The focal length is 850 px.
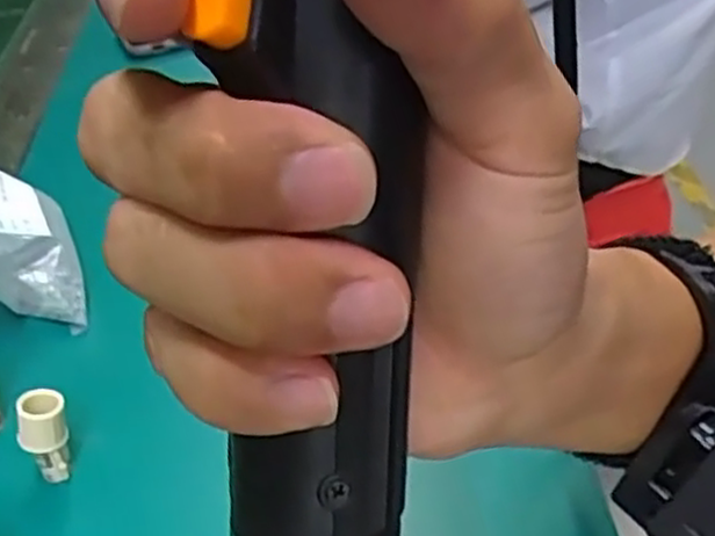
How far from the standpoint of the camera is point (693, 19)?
0.824 meters

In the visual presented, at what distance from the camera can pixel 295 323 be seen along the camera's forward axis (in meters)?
0.126

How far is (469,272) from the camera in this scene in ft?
0.491

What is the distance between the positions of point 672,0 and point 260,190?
80.1 centimetres

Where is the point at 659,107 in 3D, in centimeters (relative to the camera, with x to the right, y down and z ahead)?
(29.3, -15.6, 85.2)

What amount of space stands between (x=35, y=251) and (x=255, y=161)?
1.102 ft

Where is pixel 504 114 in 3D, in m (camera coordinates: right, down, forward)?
(0.023, -0.024, 0.133)

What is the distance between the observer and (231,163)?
0.396 feet

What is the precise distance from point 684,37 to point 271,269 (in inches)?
31.58

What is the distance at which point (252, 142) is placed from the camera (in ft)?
0.397

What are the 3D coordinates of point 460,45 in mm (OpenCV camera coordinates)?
(14, -31, 120)

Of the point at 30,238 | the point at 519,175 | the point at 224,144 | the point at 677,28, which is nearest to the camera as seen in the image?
the point at 224,144

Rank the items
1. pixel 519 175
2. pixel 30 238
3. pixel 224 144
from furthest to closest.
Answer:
pixel 30 238 > pixel 519 175 > pixel 224 144

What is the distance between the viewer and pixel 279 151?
12.2 cm

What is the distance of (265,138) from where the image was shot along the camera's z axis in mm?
121

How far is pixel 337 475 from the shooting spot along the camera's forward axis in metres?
0.146

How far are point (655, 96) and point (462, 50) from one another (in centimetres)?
78.4

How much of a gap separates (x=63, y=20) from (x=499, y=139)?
78.7 cm

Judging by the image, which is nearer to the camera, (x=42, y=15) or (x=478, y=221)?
(x=478, y=221)

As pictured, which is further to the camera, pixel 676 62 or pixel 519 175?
pixel 676 62

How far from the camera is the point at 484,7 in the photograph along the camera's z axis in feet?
0.388

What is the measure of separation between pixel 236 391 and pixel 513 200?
0.055m

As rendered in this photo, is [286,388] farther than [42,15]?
No
